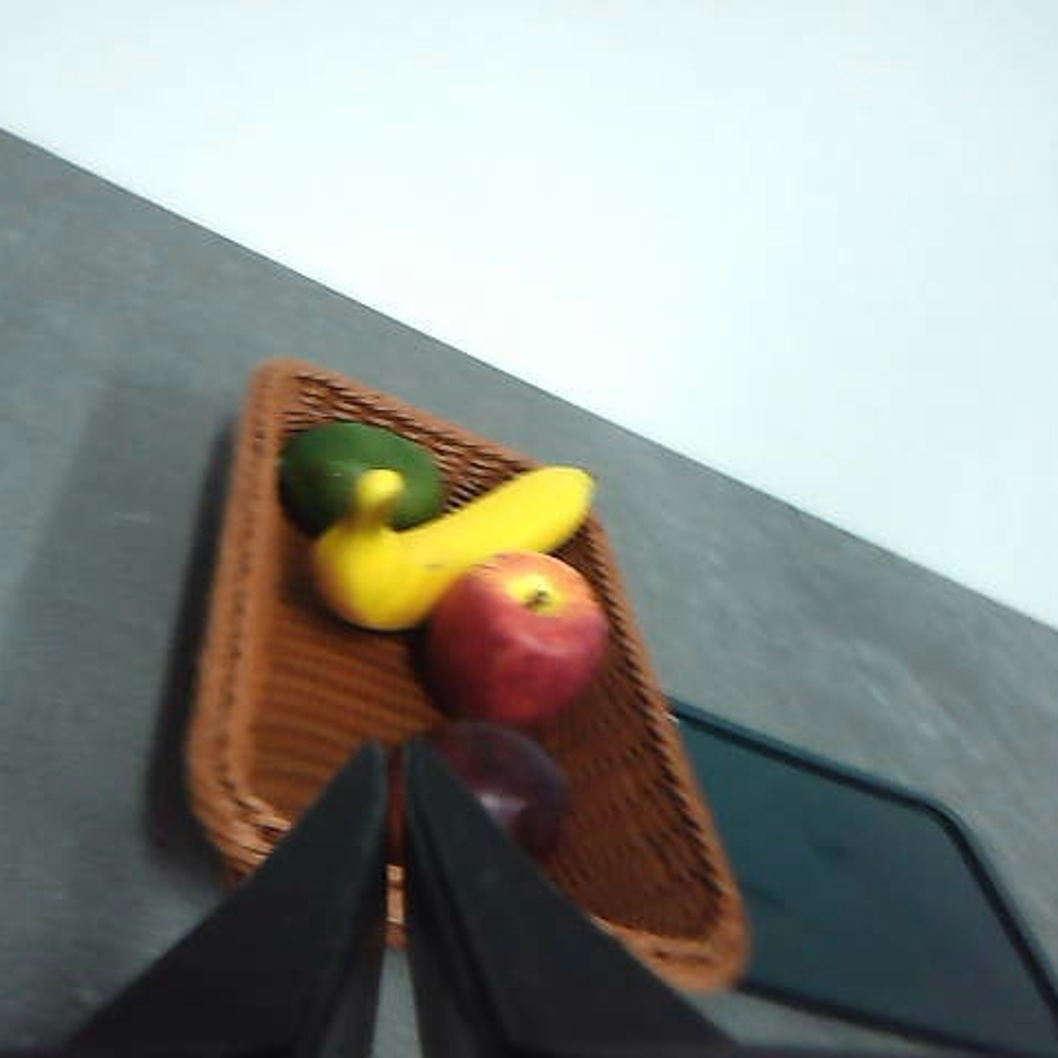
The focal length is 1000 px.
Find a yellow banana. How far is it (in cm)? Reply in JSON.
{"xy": [437, 554], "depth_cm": 43.1}
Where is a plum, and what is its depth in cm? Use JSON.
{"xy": [508, 779], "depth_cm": 32.1}
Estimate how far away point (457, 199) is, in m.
0.720
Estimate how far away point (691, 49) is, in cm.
66.7
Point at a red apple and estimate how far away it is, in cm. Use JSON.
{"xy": [512, 638], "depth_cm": 38.5}
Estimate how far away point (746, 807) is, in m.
0.499
